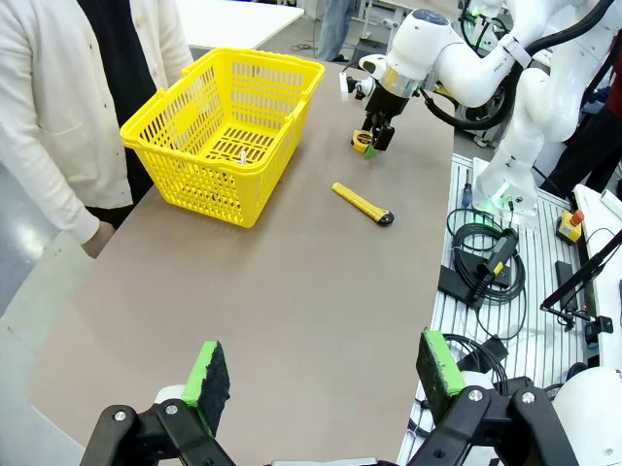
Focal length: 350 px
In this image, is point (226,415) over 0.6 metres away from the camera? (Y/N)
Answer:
N.
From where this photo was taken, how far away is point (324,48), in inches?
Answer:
Approx. 101.8 inches.
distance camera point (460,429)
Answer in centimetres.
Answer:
Approx. 8.8 centimetres.
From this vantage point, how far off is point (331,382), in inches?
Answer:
Approx. 19.4 inches.
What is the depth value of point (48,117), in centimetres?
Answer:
Approx. 50.8 centimetres.
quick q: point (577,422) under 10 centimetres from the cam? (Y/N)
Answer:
N.
